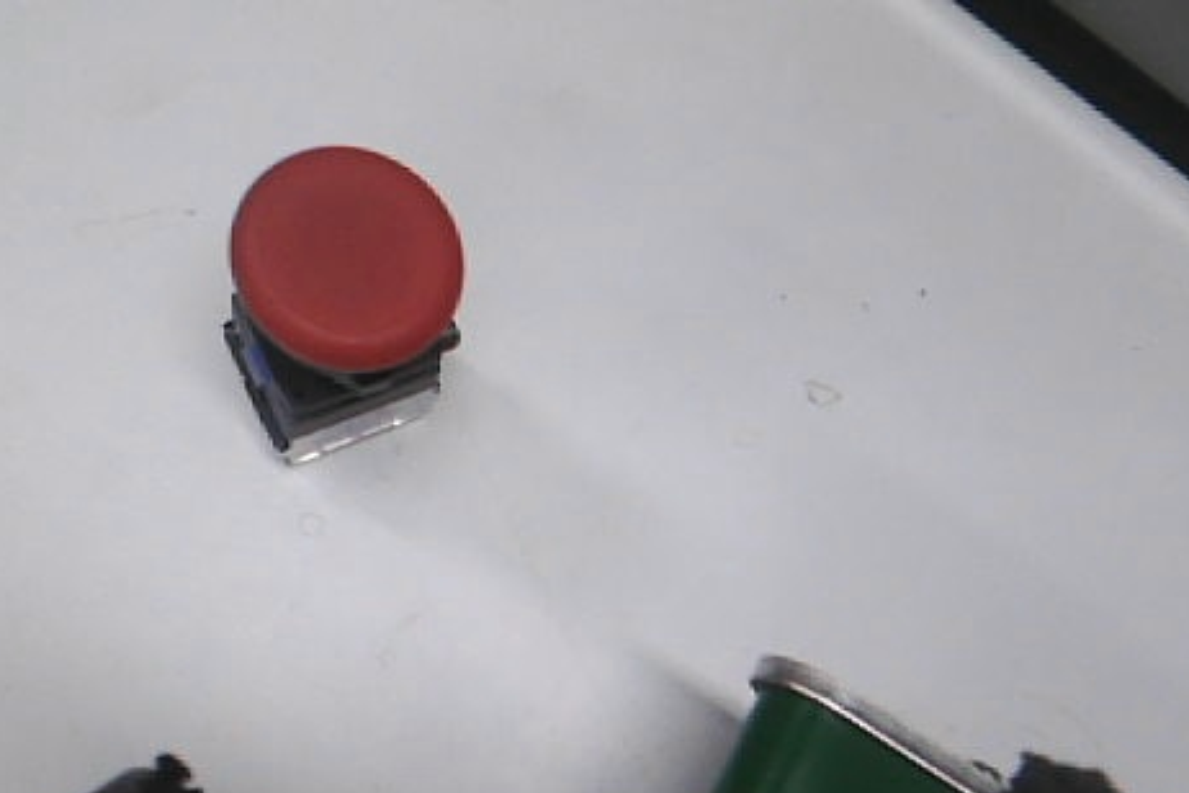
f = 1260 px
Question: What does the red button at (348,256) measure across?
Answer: 3.7 cm.

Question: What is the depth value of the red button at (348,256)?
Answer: 20.9 cm.

